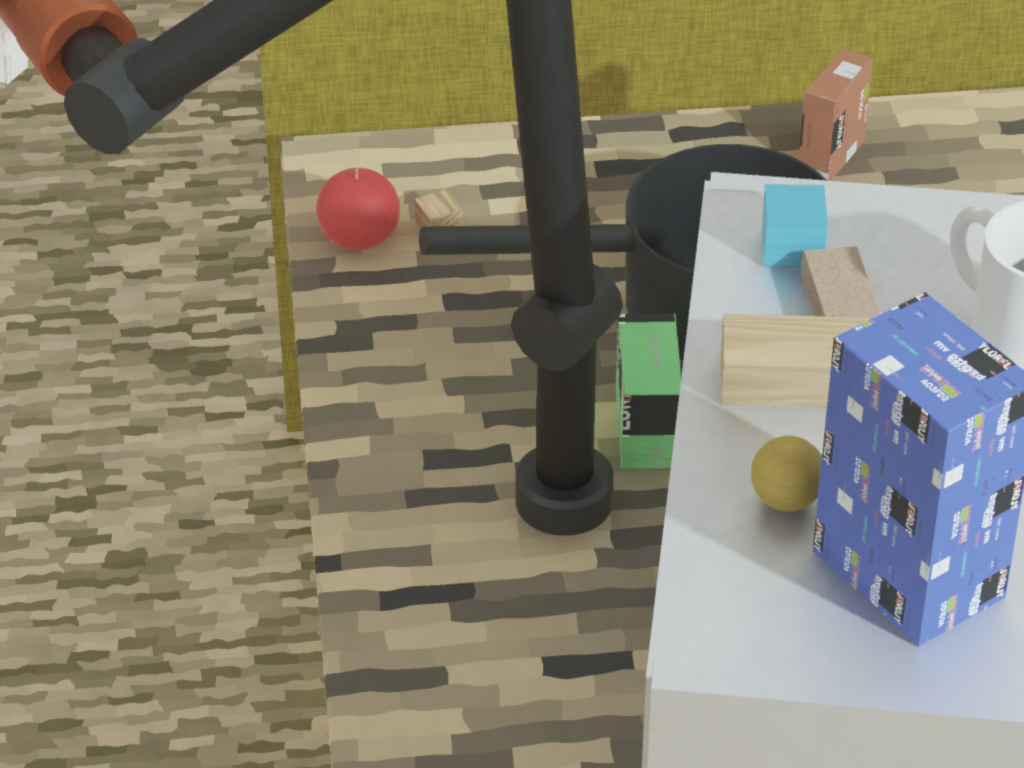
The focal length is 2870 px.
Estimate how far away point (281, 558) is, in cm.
295.7
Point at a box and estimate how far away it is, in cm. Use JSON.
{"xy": [837, 283], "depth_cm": 174.9}
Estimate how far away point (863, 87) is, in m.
2.42
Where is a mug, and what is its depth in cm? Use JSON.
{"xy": [995, 275], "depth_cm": 166.8}
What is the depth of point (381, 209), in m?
2.33
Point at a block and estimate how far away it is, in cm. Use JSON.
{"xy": [437, 210], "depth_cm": 235.4}
